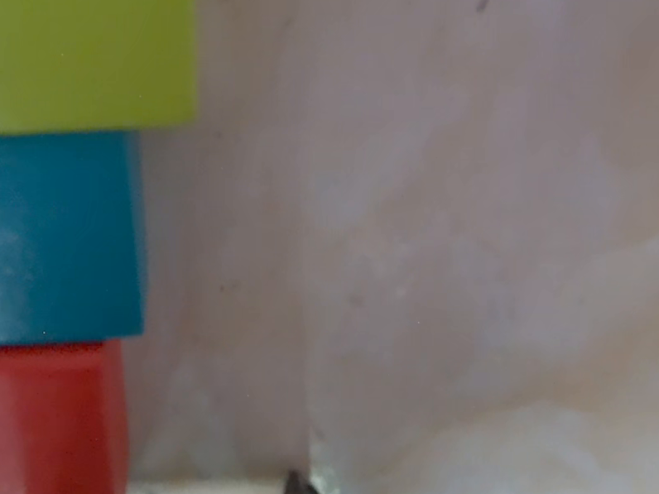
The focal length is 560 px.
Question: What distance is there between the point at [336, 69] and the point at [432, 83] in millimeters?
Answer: 12

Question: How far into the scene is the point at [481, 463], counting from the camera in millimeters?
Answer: 105

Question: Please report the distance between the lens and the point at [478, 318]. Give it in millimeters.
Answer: 91

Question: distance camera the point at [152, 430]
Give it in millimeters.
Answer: 86

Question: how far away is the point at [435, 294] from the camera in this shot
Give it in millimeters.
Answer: 87

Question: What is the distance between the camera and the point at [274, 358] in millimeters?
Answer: 86

